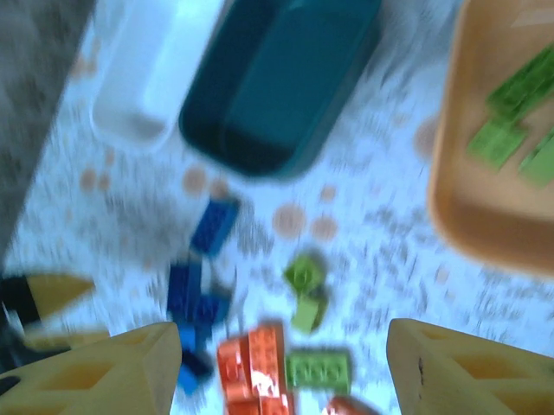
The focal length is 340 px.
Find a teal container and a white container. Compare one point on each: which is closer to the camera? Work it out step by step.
Teal container: at (283, 64), depth ≈ 41.1 cm
White container: at (162, 39), depth ≈ 49.8 cm
Comparison: 41.1 < 49.8
Closer to the camera: teal container
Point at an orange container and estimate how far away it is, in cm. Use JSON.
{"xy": [491, 215], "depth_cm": 29.2}
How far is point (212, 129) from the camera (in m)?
0.418
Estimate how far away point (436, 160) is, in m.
0.259
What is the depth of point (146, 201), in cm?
47.3
